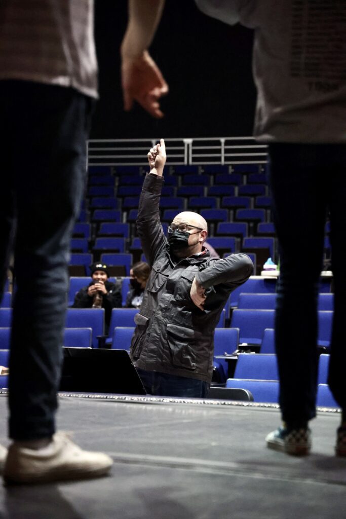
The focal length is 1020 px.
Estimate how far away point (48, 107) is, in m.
2.491
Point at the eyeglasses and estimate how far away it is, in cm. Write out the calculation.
Position in the image: (181, 227)
Edges: (168, 228), (202, 229)
Span in the image = √((202 − 168)² + (229 − 228)²) = 34 px
True span ≈ 15.1 cm
Depth = focal length × true span / span in the image = 1020 × 15.1 / 34 = 453.0 cm
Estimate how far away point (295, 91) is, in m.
2.724
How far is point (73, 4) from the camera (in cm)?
251.8
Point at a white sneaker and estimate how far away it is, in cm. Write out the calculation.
Position in the image: (53, 462)
Edges: (4, 465), (112, 460)
Span in the image = √((112 − 4)² + (465 − 460)²) = 108 px
True span ≈ 26.9 cm
Depth = focal length × true span / span in the image = 1020 × 26.9 / 108 = 254.1 cm
